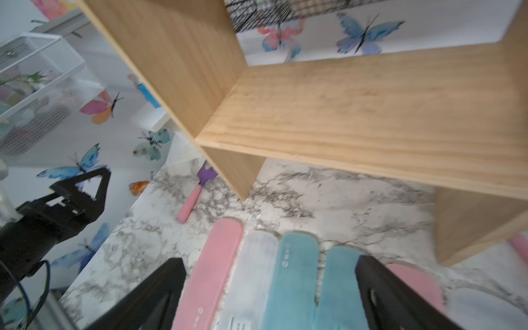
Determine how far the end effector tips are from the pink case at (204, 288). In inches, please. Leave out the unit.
14.2
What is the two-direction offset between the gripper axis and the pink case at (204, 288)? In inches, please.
5.0 left, 11.5 down
